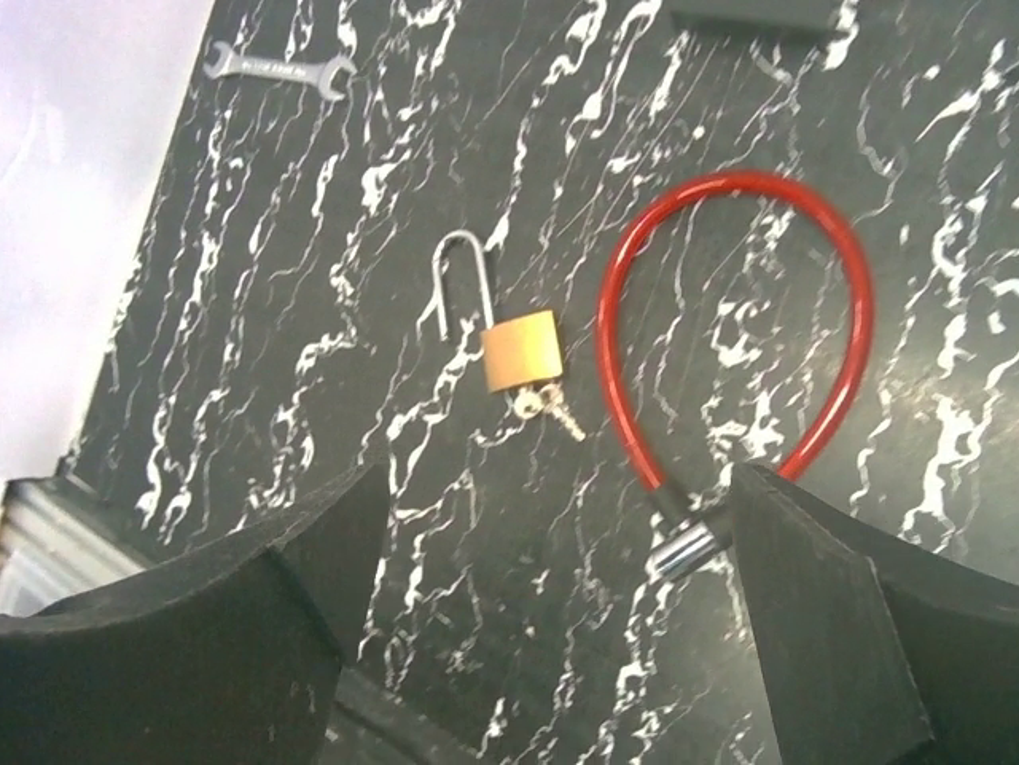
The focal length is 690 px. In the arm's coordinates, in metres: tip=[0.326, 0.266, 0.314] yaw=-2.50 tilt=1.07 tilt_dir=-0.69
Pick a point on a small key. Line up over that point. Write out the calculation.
Small key: pixel (529, 404)
Spot straight below the gripper: (750, 483)
Error right in the image ≈ -0.142 m
Error up in the image ≈ 0.055 m
Image right, in the arm's axes = (cos(yaw), sin(yaw)) = (cos(-2.50), sin(-2.50)) = (-0.801, -0.598)
Image up, in the arm's axes = (-sin(yaw), cos(yaw)) = (0.598, -0.801)
Move = error right × image right + error up × image up = -0.142 × (-0.801, -0.598) + 0.055 × (0.598, -0.801) = (0.147, 0.041) m
New position = tip + move = (0.326, 0.266) + (0.147, 0.041) = (0.473, 0.307) m
Distance to move = √(0.147² + 0.041²) = 0.153 m
Already lined up (within 0.02 m)? 0.153 ≥ 0.02, so no
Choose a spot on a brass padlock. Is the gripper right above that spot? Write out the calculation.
Brass padlock: pixel (521, 348)
Spot straight below the gripper: (750, 483)
Error right in the image ≈ -0.144 m
Error up in the image ≈ 0.093 m
Image right, in the arm's axes = (cos(yaw), sin(yaw)) = (cos(-2.50), sin(-2.50)) = (-0.801, -0.598)
Image up, in the arm's axes = (-sin(yaw), cos(yaw)) = (0.598, -0.801)
Move = error right × image right + error up × image up = -0.144 × (-0.801, -0.598) + 0.093 × (0.598, -0.801) = (0.171, 0.012) m
New position = tip + move = (0.326, 0.266) + (0.171, 0.012) = (0.497, 0.278) m
Distance to move = √(0.171² + 0.012²) = 0.171 m
Lined up (within 0.02 m)? 0.171 ≥ 0.02, so no
